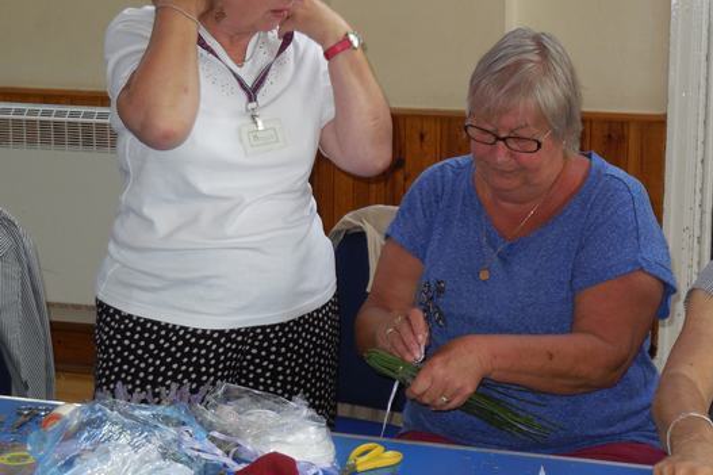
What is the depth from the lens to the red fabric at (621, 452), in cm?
186.5
